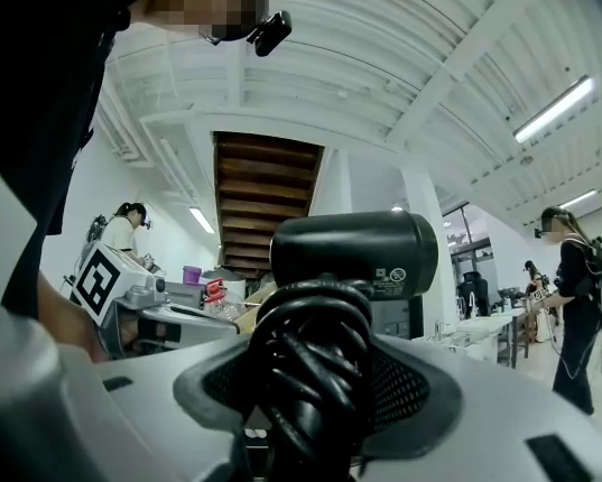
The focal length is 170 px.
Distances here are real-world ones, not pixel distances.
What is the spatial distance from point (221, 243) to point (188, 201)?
3.556 feet

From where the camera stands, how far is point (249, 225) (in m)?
2.469

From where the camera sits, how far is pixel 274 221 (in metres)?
2.565

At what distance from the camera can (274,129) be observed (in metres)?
1.536

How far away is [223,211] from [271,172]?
0.902m

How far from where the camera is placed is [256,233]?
271.4 cm

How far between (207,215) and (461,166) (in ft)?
15.238

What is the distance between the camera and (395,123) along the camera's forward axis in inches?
59.78

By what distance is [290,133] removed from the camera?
1.580m

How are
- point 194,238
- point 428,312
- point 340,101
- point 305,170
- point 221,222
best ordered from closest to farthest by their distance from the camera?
1. point 428,312
2. point 340,101
3. point 305,170
4. point 221,222
5. point 194,238

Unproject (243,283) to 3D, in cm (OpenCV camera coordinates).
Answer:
(-67.6, 48.5, 191.0)

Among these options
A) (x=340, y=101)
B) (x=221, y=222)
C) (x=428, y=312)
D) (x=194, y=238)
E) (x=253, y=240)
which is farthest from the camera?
(x=194, y=238)

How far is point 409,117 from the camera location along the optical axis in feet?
4.321

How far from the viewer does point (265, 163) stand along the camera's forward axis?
202.6 cm

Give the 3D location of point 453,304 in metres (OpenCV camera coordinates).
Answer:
(1.367, 0.559, 1.106)

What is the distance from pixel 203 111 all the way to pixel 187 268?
1.453 meters

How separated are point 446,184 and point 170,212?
480.1cm

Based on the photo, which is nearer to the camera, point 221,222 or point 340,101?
point 340,101

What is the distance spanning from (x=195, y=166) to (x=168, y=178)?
527 millimetres

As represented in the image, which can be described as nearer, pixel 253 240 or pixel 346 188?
pixel 346 188

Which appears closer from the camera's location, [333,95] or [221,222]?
[333,95]

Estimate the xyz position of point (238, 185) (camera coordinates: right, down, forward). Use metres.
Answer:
(-0.822, -0.725, 2.127)

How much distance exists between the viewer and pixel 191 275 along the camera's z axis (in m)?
1.300
